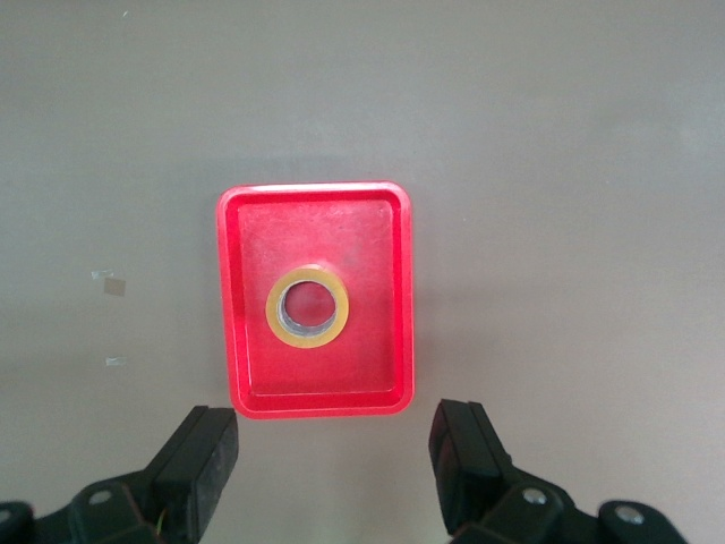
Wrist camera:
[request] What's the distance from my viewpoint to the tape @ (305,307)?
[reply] 64.2 cm
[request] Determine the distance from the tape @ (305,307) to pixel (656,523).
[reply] 52.9 cm
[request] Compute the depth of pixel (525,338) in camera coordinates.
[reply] 65.4 cm
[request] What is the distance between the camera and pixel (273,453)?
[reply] 67.3 cm
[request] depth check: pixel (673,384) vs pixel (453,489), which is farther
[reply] pixel (673,384)
